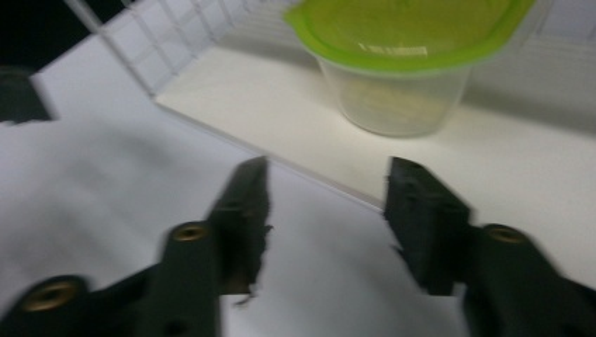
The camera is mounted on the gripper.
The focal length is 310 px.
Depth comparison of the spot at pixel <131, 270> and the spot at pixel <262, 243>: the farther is the spot at pixel <131, 270>.
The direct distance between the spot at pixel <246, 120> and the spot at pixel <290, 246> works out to 93 mm.
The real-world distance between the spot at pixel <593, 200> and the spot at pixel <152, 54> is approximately 363 mm.
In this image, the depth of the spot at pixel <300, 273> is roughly 158 mm.
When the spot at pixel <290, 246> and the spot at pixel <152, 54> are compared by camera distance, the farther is the spot at pixel <152, 54>.
